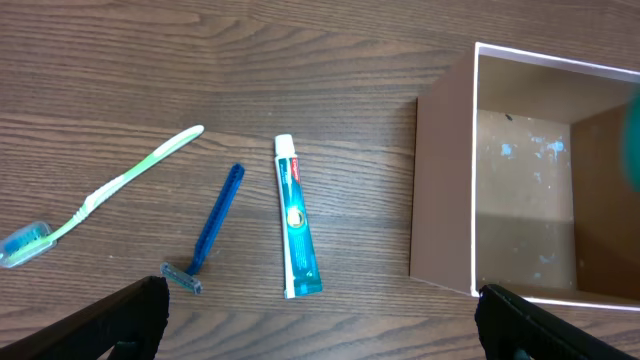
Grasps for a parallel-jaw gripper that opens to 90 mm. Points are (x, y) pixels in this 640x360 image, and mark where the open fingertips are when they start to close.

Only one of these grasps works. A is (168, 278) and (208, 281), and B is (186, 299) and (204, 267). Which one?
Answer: B

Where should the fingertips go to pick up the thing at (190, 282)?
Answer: [[177, 298], [199, 262]]

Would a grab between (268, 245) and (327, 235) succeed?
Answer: Yes

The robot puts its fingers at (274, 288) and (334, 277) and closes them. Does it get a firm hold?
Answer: No

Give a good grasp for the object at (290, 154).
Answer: [[270, 217], [318, 213]]

